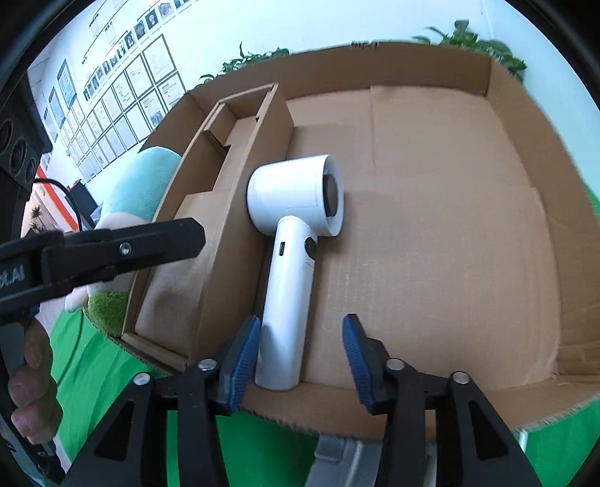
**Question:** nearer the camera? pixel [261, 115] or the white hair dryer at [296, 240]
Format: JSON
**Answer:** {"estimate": "white hair dryer at [296, 240]"}

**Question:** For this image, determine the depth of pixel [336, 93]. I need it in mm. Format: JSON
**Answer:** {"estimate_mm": 251}

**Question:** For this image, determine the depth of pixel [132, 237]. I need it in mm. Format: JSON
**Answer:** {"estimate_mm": 73}

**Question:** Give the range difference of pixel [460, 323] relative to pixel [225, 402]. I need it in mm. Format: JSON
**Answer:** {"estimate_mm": 60}

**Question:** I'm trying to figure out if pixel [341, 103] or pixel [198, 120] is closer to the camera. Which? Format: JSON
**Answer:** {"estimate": "pixel [341, 103]"}

